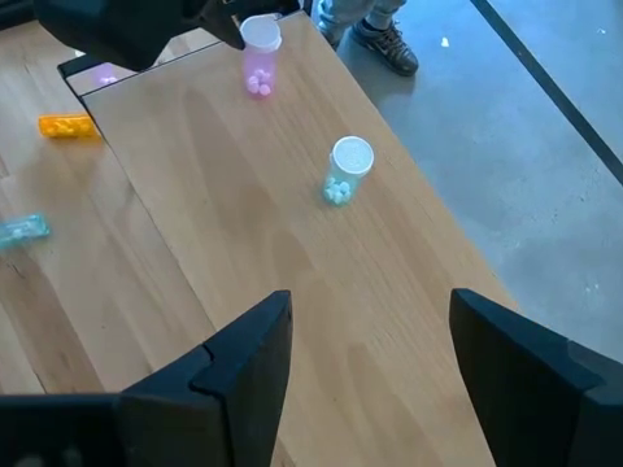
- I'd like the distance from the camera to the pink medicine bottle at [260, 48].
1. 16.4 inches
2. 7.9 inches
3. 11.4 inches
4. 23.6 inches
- 3. 11.4 inches
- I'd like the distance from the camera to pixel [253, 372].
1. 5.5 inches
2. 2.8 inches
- 2. 2.8 inches
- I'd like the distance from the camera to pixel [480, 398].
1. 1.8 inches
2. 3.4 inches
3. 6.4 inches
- 2. 3.4 inches
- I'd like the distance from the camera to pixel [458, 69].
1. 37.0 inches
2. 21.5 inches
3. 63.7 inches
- 3. 63.7 inches
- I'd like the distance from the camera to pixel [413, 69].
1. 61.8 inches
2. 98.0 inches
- 1. 61.8 inches
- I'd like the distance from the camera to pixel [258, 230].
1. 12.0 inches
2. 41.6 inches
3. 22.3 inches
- 1. 12.0 inches
